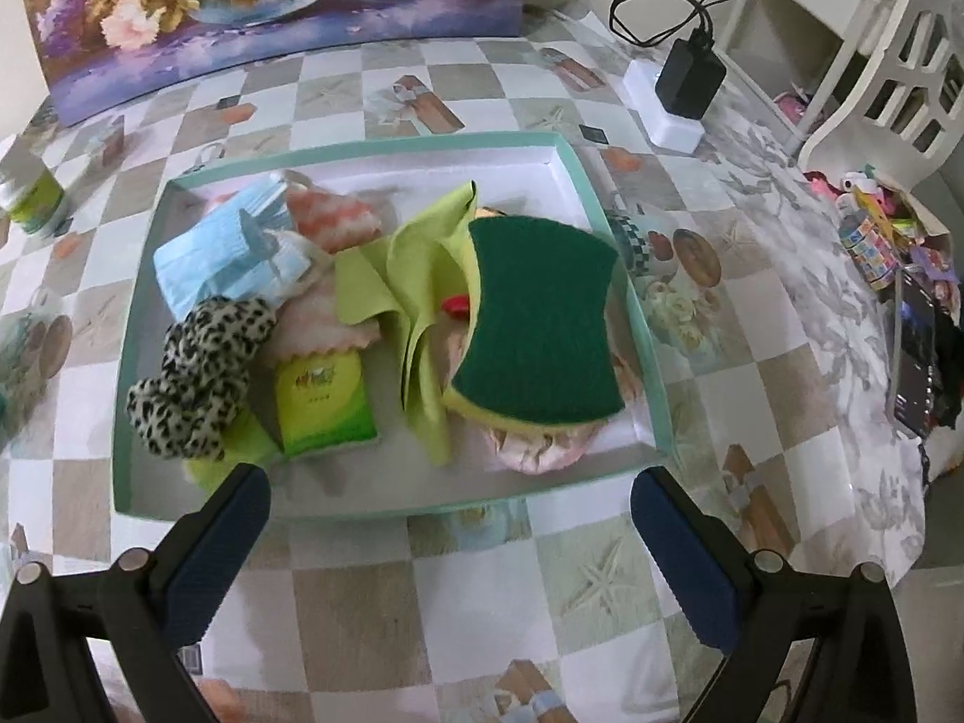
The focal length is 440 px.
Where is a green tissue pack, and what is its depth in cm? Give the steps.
Pixel: (321, 399)
Edges: (311, 355), (330, 448)
Apparent size = √((330 − 311)² + (448 − 355)²) = 95 px
True size ≈ 4.6 cm
Distance = focal length × true size ÷ apparent size = 440 × 4.6 ÷ 95 = 21.3 cm
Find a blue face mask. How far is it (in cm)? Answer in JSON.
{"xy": [226, 259], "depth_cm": 19.7}
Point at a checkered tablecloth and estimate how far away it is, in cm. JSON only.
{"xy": [616, 591], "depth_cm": 18.5}
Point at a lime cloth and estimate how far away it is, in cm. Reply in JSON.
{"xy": [410, 280], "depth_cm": 22.3}
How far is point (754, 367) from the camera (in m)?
0.244
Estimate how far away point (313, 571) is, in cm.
18.6
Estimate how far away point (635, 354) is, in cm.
23.0
